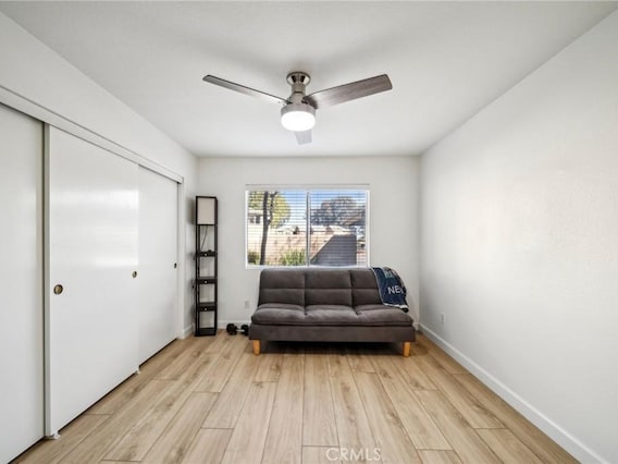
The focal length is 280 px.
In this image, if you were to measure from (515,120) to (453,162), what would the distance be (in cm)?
94

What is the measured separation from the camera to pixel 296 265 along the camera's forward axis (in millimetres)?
4154

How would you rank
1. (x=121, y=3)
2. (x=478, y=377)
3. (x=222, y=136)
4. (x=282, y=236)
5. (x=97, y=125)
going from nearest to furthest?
1. (x=121, y=3)
2. (x=97, y=125)
3. (x=478, y=377)
4. (x=222, y=136)
5. (x=282, y=236)

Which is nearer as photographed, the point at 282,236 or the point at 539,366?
the point at 539,366

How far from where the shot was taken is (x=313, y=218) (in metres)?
4.14

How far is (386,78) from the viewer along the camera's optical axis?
1661 millimetres

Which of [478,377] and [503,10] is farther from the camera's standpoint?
[478,377]

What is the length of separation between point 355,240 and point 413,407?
235 cm

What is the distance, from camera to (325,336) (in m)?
3.08

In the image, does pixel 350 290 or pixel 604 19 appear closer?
pixel 604 19

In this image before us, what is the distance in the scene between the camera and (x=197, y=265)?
378cm

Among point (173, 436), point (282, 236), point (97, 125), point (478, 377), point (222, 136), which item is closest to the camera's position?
point (173, 436)

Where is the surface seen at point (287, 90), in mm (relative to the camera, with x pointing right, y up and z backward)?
(-170, 1119, -2244)

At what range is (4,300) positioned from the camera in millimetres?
1529

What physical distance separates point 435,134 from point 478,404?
104 inches

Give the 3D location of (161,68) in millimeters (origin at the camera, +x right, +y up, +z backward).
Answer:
(-1017, 1128, -1933)

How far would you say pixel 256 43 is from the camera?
1681 millimetres

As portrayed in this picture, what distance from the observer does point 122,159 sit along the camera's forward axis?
96.1 inches

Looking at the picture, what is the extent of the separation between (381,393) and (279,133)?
2.69 m

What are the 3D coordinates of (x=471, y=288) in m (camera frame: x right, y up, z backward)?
(1.57, -0.54, -2.75)

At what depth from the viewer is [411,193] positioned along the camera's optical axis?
407 centimetres

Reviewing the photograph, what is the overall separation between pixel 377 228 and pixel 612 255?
104 inches

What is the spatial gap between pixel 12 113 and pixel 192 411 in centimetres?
221
